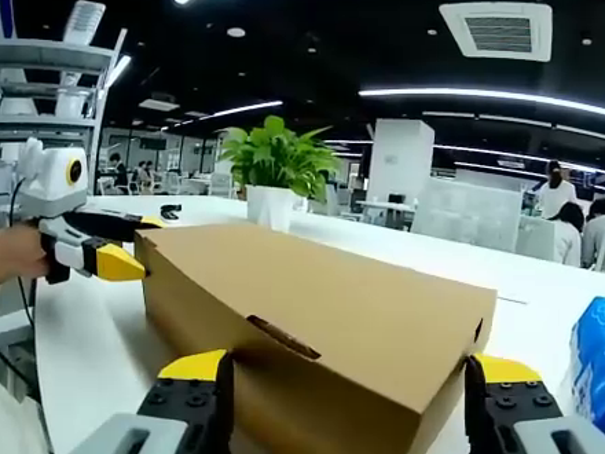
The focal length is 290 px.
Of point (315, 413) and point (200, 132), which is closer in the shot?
point (315, 413)

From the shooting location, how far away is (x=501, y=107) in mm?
3628

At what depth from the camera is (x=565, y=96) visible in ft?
7.540

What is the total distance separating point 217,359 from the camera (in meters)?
0.103

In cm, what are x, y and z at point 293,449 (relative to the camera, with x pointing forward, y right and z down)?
(11.0, -0.8, 10.7)

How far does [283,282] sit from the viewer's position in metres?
0.168

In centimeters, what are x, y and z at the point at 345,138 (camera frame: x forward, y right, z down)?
(539.3, 81.7, -172.6)

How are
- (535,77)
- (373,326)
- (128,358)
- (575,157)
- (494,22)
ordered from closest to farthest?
1. (373,326)
2. (128,358)
3. (494,22)
4. (535,77)
5. (575,157)

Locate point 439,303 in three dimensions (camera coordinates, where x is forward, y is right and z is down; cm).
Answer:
(14.1, 7.4, 4.2)

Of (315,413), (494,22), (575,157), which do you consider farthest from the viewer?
(575,157)

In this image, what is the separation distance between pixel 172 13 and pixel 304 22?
1540 mm

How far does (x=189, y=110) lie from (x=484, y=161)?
19.795 feet

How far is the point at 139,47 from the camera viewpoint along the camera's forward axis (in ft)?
9.912

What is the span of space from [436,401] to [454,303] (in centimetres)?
7.9

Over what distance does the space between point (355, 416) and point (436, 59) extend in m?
3.722

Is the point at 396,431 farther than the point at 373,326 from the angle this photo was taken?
No

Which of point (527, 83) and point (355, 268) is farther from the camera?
point (527, 83)

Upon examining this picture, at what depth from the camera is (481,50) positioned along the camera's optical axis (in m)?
2.031

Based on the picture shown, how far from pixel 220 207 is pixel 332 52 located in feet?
9.547

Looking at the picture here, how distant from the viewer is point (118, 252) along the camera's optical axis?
21.8cm

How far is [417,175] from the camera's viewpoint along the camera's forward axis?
17.443 ft

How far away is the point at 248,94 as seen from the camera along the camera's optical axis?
4.883 m

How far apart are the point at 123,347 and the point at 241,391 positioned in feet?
0.494
